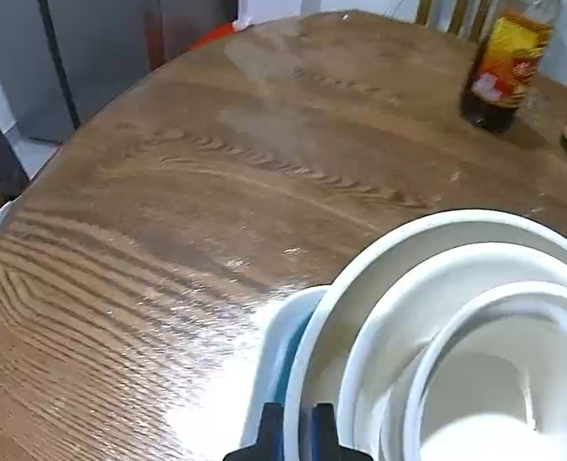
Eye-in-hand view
[INFO] relative depth the counter at 144,246 wrt the spot at pixel 444,255: 0.16m
[INFO] the spot at pixel 33,44 depth value: 1.17m
[INFO] far object the spot at pixel 559,9 vs the spot at pixel 503,258: The spot at pixel 559,9
[INFO] depth reading for the spot at pixel 237,121: 0.38m
[INFO] distance from camera to the spot at pixel 268,44: 0.49m
[INFO] the spot at pixel 491,127 distance from lens: 0.39m
[INFO] distance the spot at pixel 559,9 to the counter at 144,246: 0.41m
[INFO] line length the spot at pixel 237,121 to the spot at pixel 503,258: 0.30m
